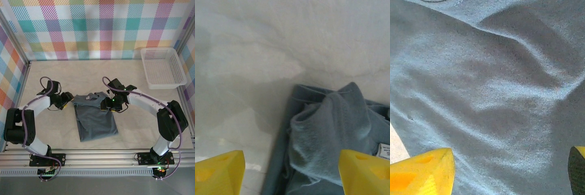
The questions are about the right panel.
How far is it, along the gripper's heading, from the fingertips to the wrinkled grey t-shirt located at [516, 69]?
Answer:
7.6 centimetres or so.
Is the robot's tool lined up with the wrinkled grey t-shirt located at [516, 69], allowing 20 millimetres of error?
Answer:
yes
